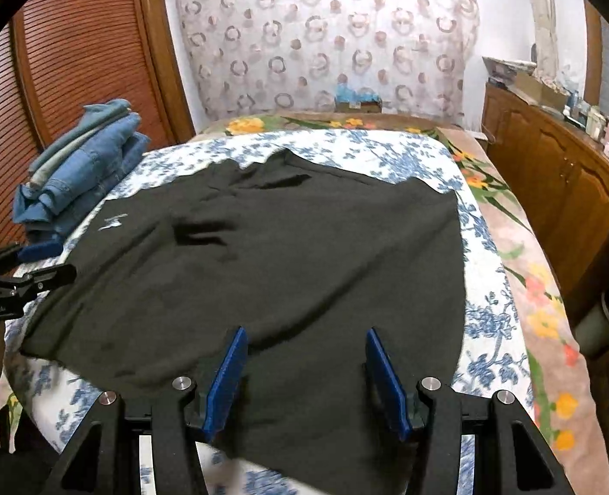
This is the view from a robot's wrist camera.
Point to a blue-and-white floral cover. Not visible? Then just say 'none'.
(490,315)
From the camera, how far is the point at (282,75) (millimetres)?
1748 millimeters
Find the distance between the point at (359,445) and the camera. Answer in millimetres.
105 millimeters
